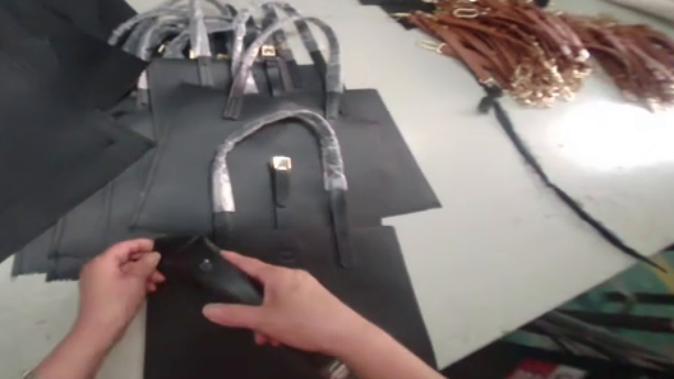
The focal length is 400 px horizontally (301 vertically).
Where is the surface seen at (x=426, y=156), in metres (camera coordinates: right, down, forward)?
(0.139, -0.075, 0.684)

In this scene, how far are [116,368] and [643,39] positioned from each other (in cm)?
133.8

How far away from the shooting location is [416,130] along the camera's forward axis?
69.7 centimetres

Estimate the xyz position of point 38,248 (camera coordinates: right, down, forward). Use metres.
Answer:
(-0.333, 0.092, 0.419)

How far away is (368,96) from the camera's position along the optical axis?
0.686m

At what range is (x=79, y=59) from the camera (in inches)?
18.74

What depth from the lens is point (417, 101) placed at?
0.726 m

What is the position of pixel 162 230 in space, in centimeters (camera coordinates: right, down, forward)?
(-21.2, 6.8, 48.0)

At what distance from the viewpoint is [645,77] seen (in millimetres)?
983

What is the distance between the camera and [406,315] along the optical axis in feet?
1.891

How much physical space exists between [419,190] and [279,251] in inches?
9.94

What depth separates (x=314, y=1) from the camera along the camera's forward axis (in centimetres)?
74.5

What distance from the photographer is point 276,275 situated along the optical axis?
1.257ft

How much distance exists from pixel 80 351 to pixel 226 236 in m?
0.209

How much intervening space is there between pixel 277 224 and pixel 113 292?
22.0 centimetres

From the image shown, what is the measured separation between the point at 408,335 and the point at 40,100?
601 mm

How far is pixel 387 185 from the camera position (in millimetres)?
631

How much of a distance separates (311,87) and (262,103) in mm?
107
